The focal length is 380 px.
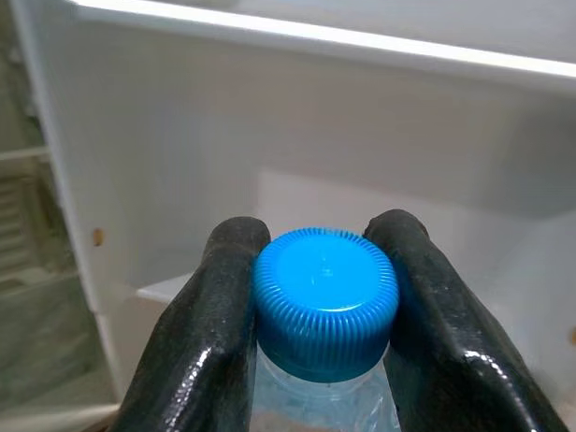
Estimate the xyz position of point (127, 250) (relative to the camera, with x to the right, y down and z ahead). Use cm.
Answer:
(-12.6, 2.7, 29.7)

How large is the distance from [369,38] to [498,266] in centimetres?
20.3

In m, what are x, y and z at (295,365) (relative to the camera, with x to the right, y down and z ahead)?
(0.001, 0.027, 0.070)

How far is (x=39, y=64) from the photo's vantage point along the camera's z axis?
0.643ft

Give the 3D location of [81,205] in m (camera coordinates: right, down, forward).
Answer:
(-0.136, -0.007, 0.249)

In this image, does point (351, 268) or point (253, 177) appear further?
point (253, 177)

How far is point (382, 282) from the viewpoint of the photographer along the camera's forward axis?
0.235 feet

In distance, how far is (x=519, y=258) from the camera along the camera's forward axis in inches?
10.92

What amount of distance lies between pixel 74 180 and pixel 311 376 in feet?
0.732

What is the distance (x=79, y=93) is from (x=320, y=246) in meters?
0.205

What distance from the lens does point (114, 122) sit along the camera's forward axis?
0.813ft

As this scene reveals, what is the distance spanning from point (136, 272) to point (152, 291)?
0.065 ft

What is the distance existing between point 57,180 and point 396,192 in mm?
224

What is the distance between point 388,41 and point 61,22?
0.161 metres

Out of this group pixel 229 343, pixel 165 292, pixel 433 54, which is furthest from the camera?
pixel 165 292

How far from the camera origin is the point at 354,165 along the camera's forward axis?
272 millimetres

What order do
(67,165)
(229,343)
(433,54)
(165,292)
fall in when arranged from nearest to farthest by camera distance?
(229,343) < (433,54) < (67,165) < (165,292)

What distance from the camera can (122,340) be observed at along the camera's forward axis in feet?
1.049

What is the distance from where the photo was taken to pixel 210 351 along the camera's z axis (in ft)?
0.185

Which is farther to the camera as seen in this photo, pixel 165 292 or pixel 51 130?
pixel 165 292

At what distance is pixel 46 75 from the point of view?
201 mm

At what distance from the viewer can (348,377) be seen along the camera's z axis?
0.234 feet

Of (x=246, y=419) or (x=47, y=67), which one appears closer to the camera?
(x=246, y=419)
